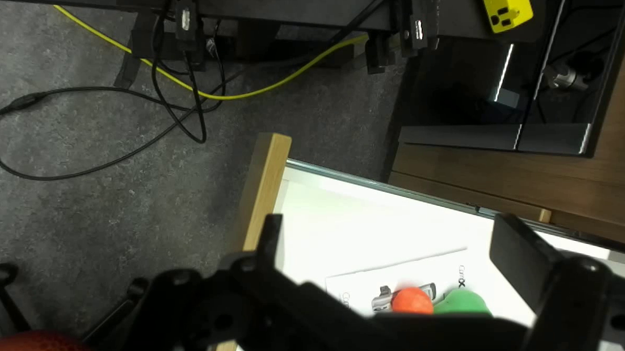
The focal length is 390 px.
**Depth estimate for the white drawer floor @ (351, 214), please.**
49.1 cm.

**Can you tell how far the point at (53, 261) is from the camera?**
109.7 cm.

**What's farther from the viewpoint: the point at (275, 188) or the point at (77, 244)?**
The point at (77, 244).

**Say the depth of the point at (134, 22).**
105.2 cm.

